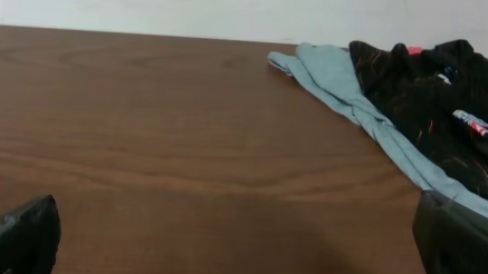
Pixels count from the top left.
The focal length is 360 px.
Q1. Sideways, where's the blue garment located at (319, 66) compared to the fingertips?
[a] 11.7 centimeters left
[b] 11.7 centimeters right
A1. b

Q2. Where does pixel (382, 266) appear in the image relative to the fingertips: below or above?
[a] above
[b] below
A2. b

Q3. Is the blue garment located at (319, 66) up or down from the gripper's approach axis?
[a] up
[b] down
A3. b

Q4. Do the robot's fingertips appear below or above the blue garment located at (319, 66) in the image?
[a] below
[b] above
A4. a

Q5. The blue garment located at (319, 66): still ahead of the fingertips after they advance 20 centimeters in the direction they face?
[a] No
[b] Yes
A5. b

